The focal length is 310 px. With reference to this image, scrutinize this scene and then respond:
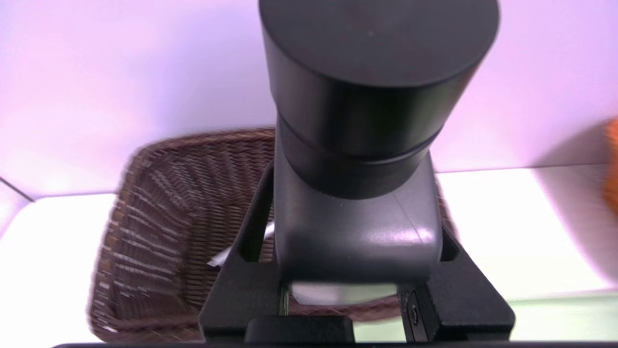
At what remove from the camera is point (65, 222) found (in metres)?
0.417

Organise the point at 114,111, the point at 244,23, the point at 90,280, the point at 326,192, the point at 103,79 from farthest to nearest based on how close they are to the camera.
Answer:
the point at 90,280
the point at 114,111
the point at 103,79
the point at 244,23
the point at 326,192

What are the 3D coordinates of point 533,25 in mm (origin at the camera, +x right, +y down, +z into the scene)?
(195, -130, 267)

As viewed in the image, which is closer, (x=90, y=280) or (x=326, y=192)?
(x=326, y=192)

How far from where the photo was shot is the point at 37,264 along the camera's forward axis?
380mm

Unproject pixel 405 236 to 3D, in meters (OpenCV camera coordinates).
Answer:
(0.020, 0.012, 0.065)

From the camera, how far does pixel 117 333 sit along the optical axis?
22.5cm

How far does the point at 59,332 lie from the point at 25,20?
0.305 m

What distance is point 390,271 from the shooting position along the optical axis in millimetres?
66

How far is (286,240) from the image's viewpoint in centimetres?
6.6

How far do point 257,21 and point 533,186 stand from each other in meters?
0.384

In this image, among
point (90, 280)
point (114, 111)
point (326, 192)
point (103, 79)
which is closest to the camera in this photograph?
point (326, 192)

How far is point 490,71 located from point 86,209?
0.523 metres

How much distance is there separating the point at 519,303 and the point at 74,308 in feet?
1.546

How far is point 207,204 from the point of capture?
0.390 m

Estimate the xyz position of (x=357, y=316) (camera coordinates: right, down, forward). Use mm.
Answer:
(34, 99, 219)

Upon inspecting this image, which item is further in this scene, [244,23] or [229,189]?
[229,189]

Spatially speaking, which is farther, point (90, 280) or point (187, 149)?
point (90, 280)

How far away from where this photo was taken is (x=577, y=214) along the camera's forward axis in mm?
363

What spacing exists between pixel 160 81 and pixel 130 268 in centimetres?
17.3

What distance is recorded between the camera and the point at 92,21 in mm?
249

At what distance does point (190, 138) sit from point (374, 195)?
1.002ft

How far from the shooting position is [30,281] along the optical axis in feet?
1.205
